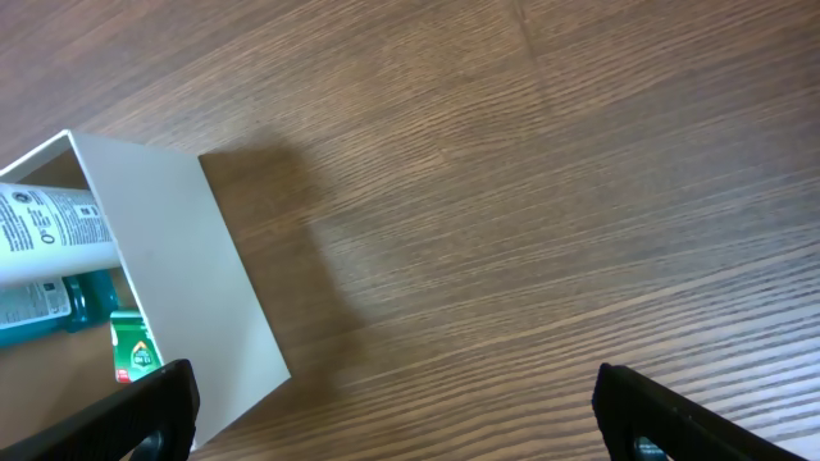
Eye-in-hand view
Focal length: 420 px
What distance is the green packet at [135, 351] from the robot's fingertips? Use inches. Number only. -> 11.6
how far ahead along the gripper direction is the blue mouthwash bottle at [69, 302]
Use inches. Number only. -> 6.9
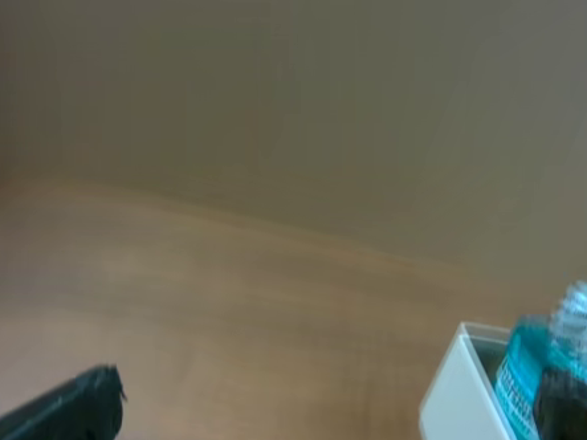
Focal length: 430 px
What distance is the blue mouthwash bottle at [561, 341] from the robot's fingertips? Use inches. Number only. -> 9.6
